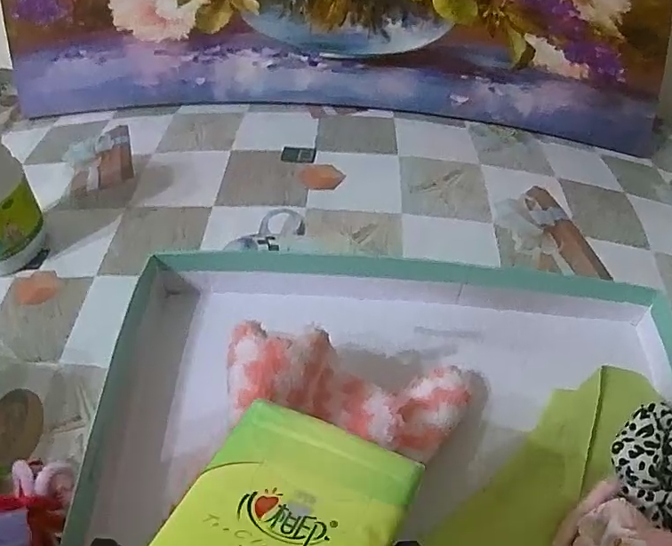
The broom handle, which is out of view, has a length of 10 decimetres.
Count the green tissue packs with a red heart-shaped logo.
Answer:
One
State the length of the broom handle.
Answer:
The broom handle is 10 decimetres long.
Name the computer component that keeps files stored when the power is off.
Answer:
The storage drive (SSD or hard disk)
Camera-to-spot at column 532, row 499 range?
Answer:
Approx. 20.9 centimetres
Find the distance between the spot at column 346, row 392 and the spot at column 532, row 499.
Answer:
Approx. 9.4 centimetres
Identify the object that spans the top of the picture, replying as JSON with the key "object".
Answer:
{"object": "painting of flowers"}
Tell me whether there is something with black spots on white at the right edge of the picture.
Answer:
Yes, there is a white item with black spots at the right edge.
